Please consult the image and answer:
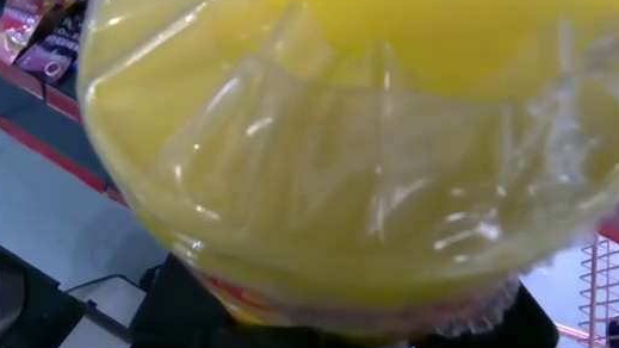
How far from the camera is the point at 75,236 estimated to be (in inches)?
44.04

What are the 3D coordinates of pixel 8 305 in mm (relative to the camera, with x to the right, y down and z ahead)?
(-253, 111, 316)

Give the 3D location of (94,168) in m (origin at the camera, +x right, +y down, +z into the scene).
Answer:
(-0.639, -0.015, 1.119)

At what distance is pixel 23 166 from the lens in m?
1.195

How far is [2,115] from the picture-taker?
45.82 inches

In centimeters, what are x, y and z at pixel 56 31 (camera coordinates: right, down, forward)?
(-53.6, -30.1, 78.0)

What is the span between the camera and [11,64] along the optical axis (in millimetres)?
753

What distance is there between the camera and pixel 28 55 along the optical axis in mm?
752

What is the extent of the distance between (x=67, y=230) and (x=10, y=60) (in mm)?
558

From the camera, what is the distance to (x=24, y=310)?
1.061 feet

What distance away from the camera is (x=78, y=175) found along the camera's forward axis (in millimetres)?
1138

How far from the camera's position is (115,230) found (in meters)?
1.128

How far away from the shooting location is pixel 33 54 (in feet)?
2.465

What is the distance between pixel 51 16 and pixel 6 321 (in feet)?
2.368
